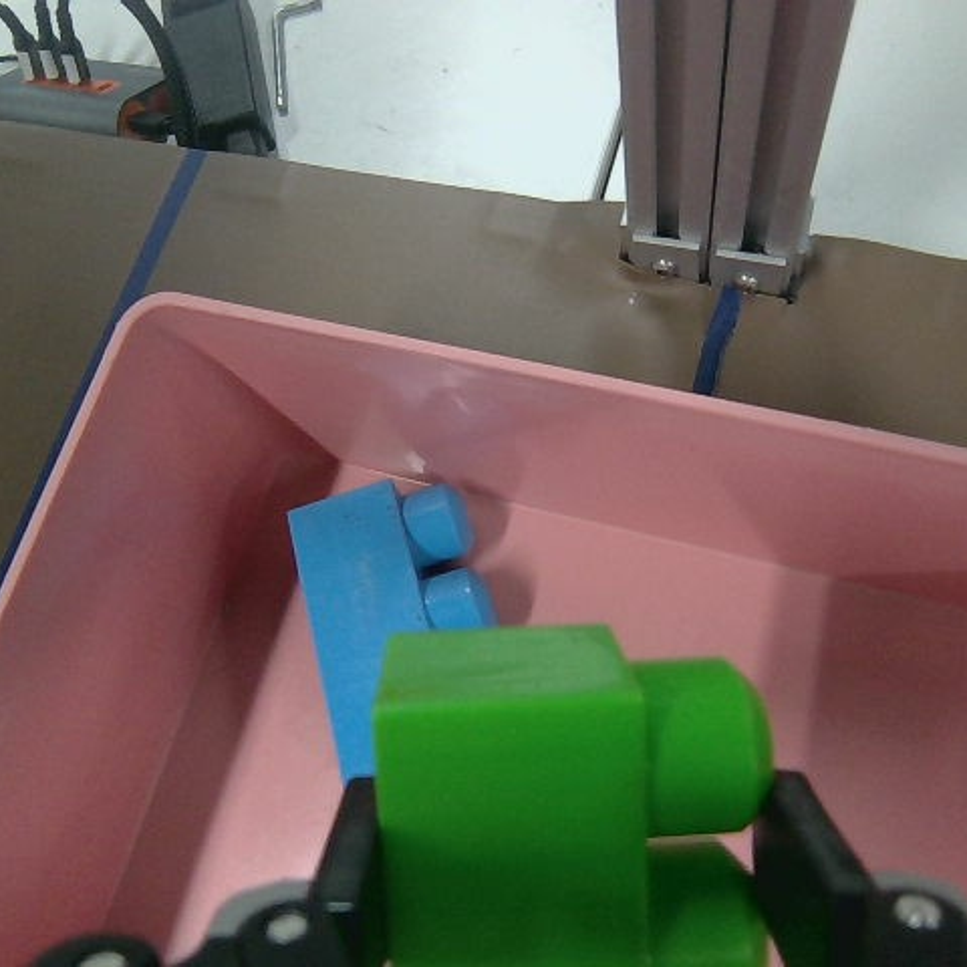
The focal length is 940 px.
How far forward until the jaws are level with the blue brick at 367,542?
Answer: 0.155 m.
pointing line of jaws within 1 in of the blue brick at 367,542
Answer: nope
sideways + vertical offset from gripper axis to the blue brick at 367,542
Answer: 0.058 m to the left, 0.021 m up.
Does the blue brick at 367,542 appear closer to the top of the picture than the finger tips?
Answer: Yep.
